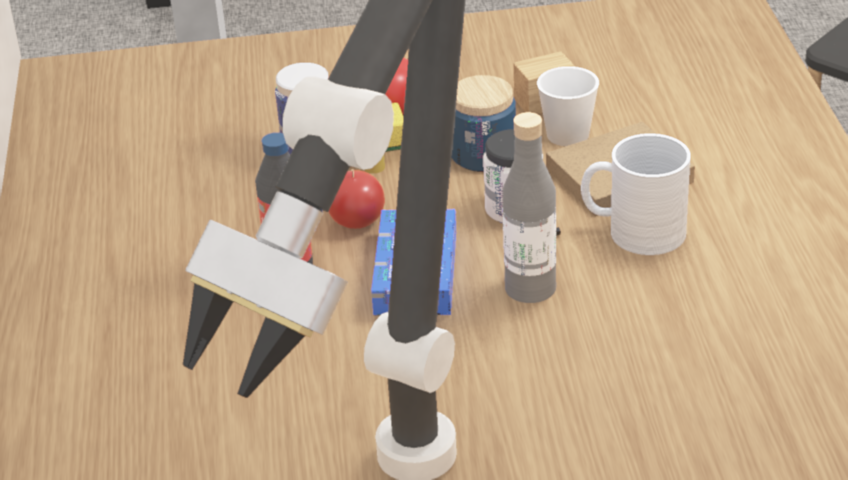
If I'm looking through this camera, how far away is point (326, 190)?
137 centimeters
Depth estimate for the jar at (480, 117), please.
214 centimeters
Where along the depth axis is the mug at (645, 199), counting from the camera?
198 centimeters
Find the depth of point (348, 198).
206 centimeters
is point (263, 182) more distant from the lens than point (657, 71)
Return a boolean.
false
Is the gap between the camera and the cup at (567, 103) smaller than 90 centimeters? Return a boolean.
false
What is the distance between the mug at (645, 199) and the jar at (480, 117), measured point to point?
27 centimeters
